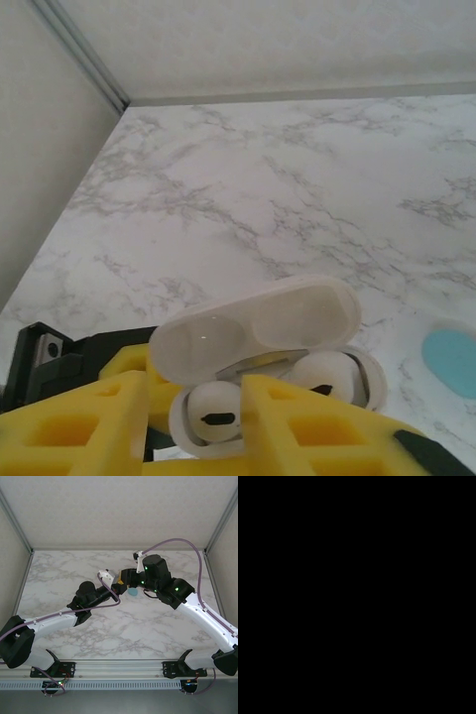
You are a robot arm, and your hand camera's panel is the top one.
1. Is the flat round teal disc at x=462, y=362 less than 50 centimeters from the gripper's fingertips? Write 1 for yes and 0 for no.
1
